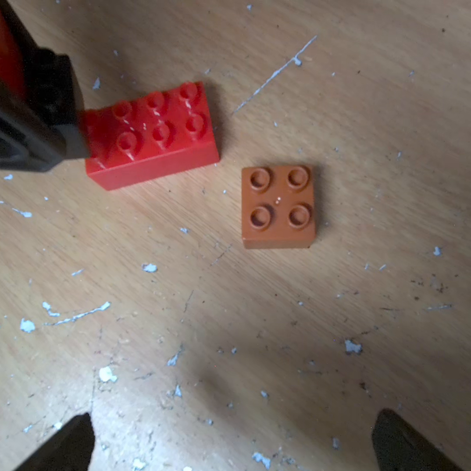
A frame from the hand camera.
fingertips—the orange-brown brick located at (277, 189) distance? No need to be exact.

4 in, roughly.

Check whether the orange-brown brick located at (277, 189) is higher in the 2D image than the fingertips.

Yes.

